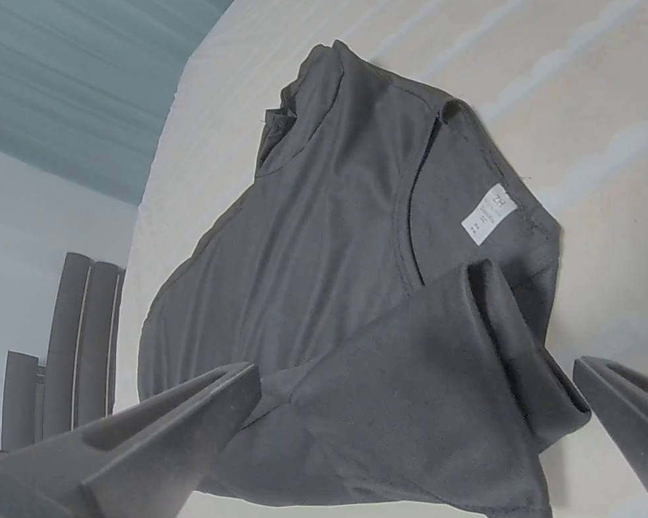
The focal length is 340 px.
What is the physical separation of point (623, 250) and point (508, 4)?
8.03 inches

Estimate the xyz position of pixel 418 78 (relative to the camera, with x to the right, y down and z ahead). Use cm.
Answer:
(7.1, -14.2, 24.1)

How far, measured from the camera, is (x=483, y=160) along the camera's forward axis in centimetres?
17.8

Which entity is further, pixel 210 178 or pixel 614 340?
pixel 210 178

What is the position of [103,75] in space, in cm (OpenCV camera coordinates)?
(-120.2, -87.8, 153.5)

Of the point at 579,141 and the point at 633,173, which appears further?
the point at 579,141

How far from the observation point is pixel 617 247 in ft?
0.391

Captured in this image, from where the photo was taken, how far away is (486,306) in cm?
12.6

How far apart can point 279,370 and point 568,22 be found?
1.084 ft

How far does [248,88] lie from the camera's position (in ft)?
1.727

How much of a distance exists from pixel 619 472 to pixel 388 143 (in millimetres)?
234

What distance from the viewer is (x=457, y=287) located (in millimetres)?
130

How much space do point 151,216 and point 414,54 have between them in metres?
0.712

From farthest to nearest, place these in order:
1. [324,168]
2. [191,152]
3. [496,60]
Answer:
1. [191,152]
2. [324,168]
3. [496,60]

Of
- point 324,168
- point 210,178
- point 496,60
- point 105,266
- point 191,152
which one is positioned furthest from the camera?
point 105,266

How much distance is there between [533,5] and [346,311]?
257 mm

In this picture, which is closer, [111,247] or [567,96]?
[567,96]

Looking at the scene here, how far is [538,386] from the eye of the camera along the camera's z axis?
113 millimetres

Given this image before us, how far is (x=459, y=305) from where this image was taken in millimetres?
129

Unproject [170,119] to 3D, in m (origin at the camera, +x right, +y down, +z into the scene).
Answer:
(-0.509, -0.421, 1.033)

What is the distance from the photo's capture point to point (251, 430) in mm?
295

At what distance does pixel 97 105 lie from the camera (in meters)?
1.683
